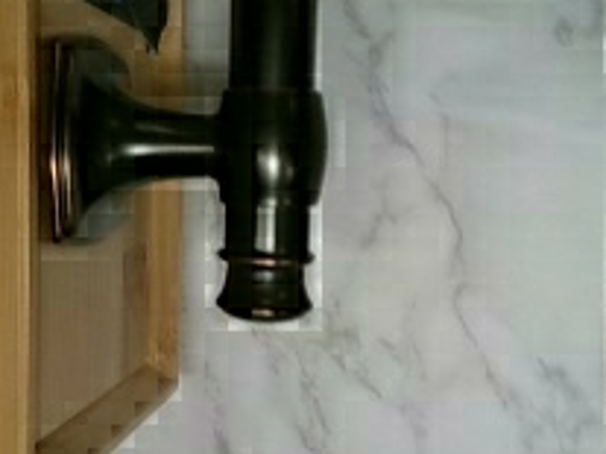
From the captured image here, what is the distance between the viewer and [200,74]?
1.011 feet

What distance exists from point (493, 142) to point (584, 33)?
0.042 m

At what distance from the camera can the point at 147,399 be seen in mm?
278

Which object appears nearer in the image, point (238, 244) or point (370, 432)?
point (238, 244)

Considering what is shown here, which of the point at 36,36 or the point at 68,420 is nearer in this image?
the point at 36,36

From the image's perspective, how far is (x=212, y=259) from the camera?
0.314m

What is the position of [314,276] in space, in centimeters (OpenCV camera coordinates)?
(0.4, 1.7, 31.0)

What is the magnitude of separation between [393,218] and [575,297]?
0.203ft

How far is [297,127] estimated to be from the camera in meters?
0.214

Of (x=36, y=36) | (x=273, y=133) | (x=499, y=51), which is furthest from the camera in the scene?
(x=499, y=51)

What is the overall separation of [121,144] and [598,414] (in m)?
0.182

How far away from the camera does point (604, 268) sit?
0.974 feet

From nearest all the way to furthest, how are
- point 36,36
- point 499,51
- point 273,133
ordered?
point 36,36, point 273,133, point 499,51

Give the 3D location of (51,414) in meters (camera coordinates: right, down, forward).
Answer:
(-0.062, 0.046, 0.217)

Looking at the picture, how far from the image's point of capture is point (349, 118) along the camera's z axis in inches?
11.91

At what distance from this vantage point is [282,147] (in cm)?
21.3

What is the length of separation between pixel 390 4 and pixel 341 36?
19mm

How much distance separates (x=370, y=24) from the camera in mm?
298

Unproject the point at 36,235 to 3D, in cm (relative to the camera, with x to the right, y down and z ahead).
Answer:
(-5.8, 0.2, 19.1)

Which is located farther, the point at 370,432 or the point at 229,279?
the point at 370,432

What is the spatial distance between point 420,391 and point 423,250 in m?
0.048

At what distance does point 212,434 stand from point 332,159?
10.7 cm

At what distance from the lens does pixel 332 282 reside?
30.9 cm
